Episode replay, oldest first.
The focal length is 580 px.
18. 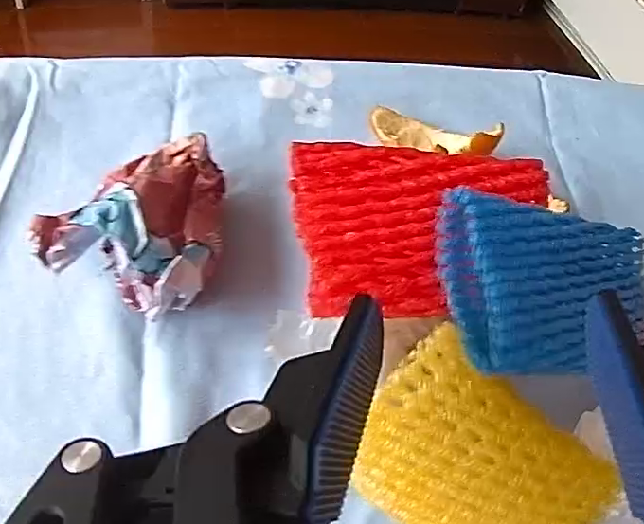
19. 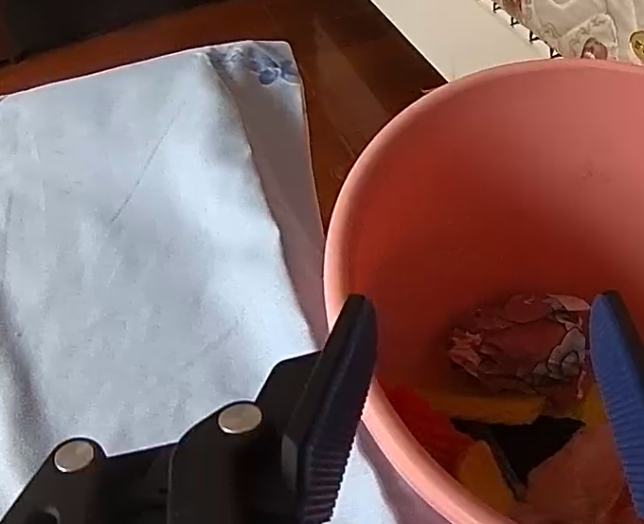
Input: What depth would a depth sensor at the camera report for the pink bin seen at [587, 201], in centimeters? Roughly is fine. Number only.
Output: 29
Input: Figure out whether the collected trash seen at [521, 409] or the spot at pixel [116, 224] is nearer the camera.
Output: spot at pixel [116, 224]
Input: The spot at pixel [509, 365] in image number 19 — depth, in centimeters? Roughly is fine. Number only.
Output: 33
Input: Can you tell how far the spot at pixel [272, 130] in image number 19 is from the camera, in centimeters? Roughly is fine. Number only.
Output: 27
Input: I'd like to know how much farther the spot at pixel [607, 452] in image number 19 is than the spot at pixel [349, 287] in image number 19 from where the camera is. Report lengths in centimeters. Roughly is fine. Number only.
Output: 9
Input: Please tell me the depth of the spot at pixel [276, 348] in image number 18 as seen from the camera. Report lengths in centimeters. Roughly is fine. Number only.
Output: 22
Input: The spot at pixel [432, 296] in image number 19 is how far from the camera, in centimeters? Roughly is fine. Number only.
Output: 30
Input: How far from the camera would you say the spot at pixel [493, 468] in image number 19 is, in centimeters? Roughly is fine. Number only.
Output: 30
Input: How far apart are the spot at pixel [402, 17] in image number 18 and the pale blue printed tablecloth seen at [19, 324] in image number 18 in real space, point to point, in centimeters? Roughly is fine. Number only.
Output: 130
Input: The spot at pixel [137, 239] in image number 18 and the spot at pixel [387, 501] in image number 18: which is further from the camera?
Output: spot at pixel [137, 239] in image number 18
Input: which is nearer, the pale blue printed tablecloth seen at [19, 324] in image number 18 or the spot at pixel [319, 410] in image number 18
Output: spot at pixel [319, 410] in image number 18
